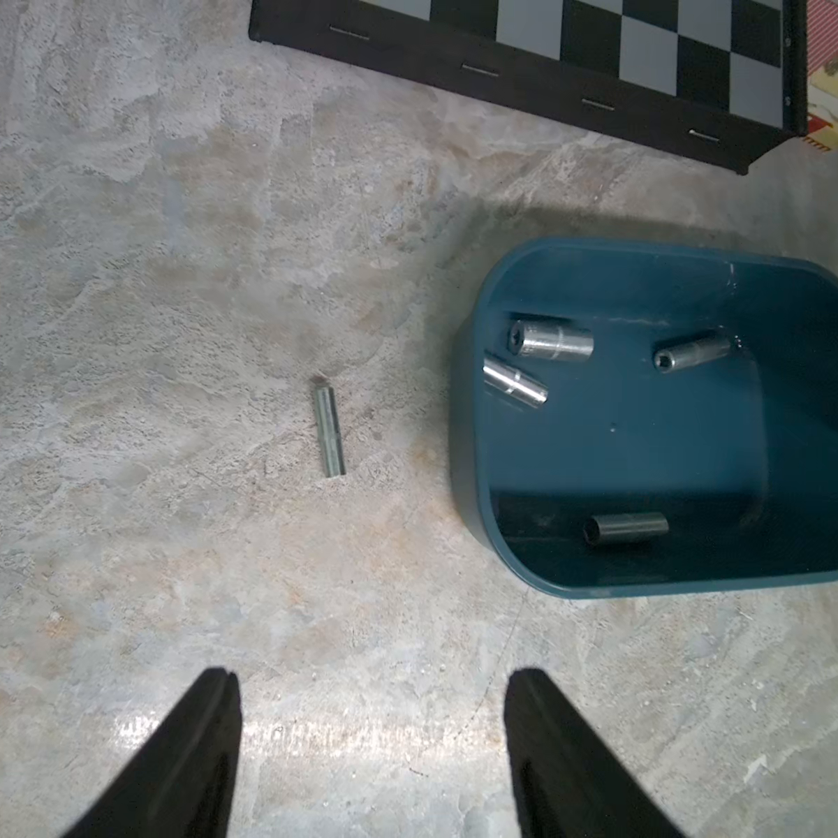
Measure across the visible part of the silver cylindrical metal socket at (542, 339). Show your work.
True size ≈ 5.1 cm
Endpoints: (508, 337), (593, 343)
Size in pixels = sqrt((593 - 508)^2 + (343 - 337)^2) = 85 px
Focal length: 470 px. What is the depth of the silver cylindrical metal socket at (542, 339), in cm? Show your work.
Distance from the camera = focal length * true size / size in pixels = 470 * 5.1 / 85 = 28.2 cm
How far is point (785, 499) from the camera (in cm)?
30.6
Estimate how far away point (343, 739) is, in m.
0.253
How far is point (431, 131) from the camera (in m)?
0.297
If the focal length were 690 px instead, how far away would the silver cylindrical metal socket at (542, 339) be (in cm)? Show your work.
Distance from the camera = focal length * true size / size in pixels = 690 * 5.1 / 85 = 41.4 cm
